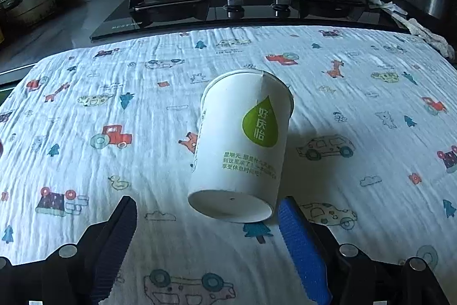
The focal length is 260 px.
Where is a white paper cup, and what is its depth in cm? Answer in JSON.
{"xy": [240, 143], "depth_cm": 14.1}
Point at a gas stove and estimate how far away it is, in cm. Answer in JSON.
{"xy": [228, 0], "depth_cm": 50.0}
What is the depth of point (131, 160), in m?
0.218
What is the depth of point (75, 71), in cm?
35.9
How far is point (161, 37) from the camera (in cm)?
40.6
